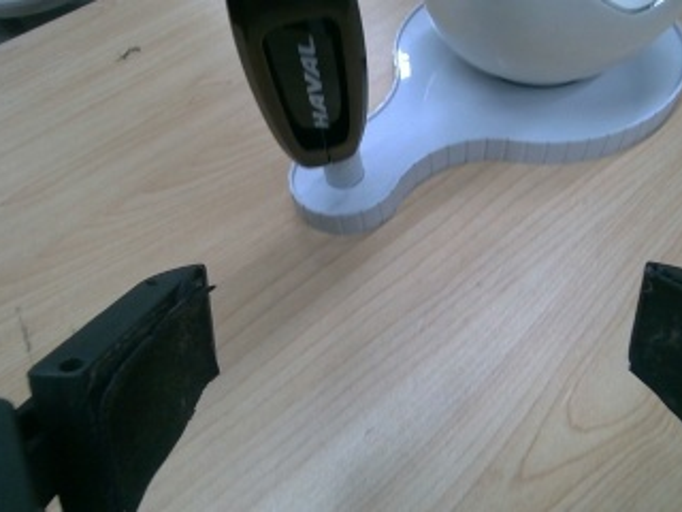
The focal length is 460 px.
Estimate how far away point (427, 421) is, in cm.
18.0
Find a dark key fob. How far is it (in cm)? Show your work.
Position in the image: (299, 73)
Opposite edges: (250, 84), (365, 84)
Span in pixels = 365 - 250 = 115 px
Real span ≈ 4.0 cm
Distance = focal length × real span / span in pixels = 460 × 4.0 / 115 = 16.0 cm
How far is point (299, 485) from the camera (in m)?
0.173
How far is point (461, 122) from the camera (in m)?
0.246
